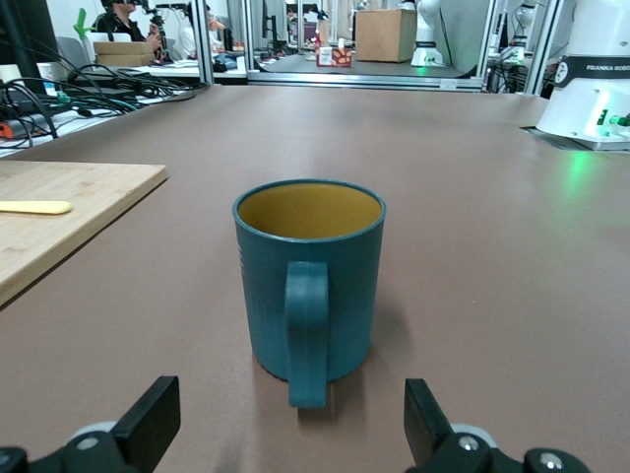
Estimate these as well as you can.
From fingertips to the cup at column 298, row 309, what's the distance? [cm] Approx. 3 centimetres.
